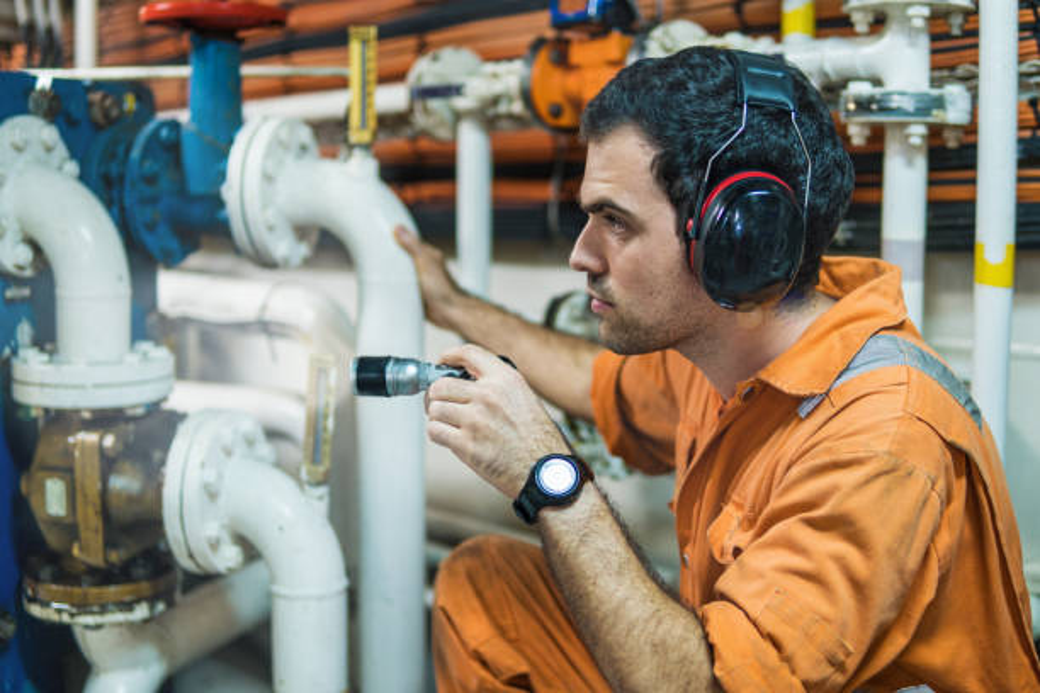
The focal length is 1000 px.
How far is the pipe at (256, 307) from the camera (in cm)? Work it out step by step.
Edge pixels: (157, 286), (353, 324)
Real size ≈ 37.8 cm
Size in the image = √((353 - 157)² + (324 - 286)²) = 200 px
Distance = focal length × real size / size in the image = 1000 × 37.8 / 200 = 189.0 cm
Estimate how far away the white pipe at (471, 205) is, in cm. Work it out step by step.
Edge pixels: (474, 115), (473, 292)
Real size ≈ 30.2 cm
Size in the image = √((474 - 473)² + (292 - 115)²) = 177 px
Distance = focal length × real size / size in the image = 1000 × 30.2 / 177 = 170.6 cm
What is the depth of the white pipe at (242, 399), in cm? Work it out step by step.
Edge pixels: (173, 386), (304, 422)
Real size ≈ 24.7 cm
Size in the image = √((304 - 173)² + (422 - 386)²) = 136 px
Distance = focal length × real size / size in the image = 1000 × 24.7 / 136 = 181.6 cm
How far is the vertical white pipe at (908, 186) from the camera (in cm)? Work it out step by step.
Edge pixels: (910, 5), (910, 315)
Real size ≈ 38.6 cm
Size in the image = 315 - 5 = 310 px
Distance = focal length × real size / size in the image = 1000 × 38.6 / 310 = 124.5 cm
